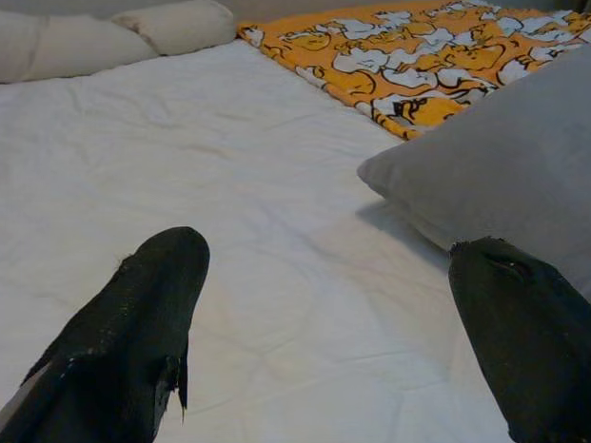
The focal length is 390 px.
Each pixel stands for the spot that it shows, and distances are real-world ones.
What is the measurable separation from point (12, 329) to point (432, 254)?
0.410 metres

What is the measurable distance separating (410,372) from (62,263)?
0.372m

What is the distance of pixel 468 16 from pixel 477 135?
914 millimetres

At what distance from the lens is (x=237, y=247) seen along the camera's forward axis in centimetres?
42.8

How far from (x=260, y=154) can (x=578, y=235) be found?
0.415 m

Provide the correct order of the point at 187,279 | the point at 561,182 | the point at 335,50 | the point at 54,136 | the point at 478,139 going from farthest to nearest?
1. the point at 335,50
2. the point at 54,136
3. the point at 478,139
4. the point at 561,182
5. the point at 187,279

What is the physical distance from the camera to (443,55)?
2.716ft

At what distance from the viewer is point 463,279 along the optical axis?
94 mm

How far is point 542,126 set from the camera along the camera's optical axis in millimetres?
320

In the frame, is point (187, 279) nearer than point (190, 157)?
Yes

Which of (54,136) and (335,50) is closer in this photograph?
(54,136)

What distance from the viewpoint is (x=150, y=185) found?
0.534 meters

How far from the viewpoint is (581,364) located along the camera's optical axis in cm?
6.0

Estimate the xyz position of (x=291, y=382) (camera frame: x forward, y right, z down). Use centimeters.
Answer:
(30.3, -0.3, 12.7)

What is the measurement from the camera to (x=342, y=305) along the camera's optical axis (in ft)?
1.177

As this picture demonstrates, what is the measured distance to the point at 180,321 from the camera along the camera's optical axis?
8.3 cm

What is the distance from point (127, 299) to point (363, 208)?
1.361ft

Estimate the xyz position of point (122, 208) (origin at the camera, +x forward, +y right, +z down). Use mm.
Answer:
(498, -222, -16)

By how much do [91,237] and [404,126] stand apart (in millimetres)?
464

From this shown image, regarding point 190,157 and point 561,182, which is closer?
point 561,182

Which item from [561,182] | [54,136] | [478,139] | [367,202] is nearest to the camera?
[561,182]

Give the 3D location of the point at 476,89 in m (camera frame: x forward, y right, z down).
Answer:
(0.654, 0.307, -0.224)

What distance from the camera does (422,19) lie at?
1.072 metres
